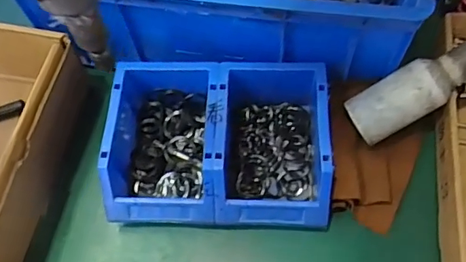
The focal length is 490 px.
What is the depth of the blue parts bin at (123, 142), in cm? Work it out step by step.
Endpoints: (157, 62), (157, 222)
Physical span ≈ 16.3 cm
Span in the image = 222 − 62 = 160 px
Depth = focal length × physical span ÷ span in the image = 490 × 16.3 ÷ 160 = 49.9 cm
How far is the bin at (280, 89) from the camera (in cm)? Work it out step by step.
Endpoints: (273, 63), (273, 226)
Physical span ≈ 16.6 cm
Span in the image = 226 − 63 = 163 px
Depth = focal length × physical span ÷ span in the image = 490 × 16.6 ÷ 163 = 49.9 cm
